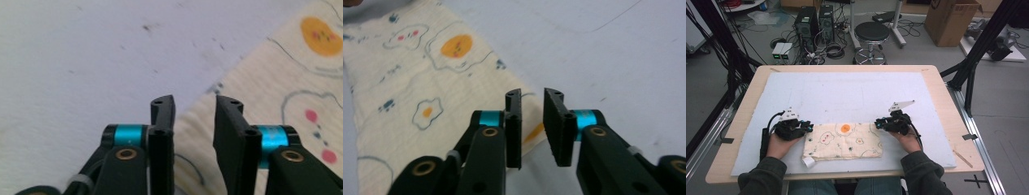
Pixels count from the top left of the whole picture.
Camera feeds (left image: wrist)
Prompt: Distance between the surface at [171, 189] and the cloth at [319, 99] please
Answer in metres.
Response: 0.131 m.

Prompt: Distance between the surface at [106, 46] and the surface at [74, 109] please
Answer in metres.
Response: 0.055 m.

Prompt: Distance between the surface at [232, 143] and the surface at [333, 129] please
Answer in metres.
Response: 0.103 m.

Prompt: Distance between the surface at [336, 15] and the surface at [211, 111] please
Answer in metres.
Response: 0.175 m.

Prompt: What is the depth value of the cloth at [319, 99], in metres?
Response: 0.161 m.

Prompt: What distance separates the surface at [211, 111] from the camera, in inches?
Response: 5.3 in.

